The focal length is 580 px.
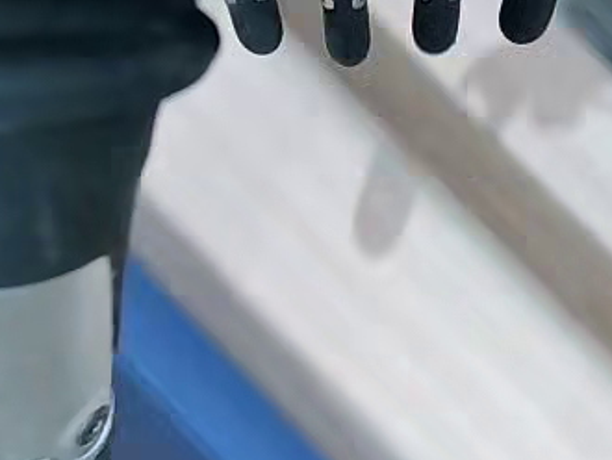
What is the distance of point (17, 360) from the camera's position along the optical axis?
0.063 metres

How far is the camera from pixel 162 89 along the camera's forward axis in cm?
5.8

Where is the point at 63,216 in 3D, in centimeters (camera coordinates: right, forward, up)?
(-2.3, 5.6, 0.1)

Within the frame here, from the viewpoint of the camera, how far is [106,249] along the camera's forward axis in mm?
62

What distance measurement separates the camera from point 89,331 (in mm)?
67

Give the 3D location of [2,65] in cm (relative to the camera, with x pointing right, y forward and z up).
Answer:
(-2.3, 4.5, 1.3)

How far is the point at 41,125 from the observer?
0.049 metres

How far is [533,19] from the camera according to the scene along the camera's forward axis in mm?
163

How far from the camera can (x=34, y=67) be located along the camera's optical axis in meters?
0.046

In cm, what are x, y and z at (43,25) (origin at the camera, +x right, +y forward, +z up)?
(-2.1, 4.6, 1.6)

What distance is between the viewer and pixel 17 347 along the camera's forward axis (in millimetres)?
62

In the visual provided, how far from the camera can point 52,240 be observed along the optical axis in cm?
5.6
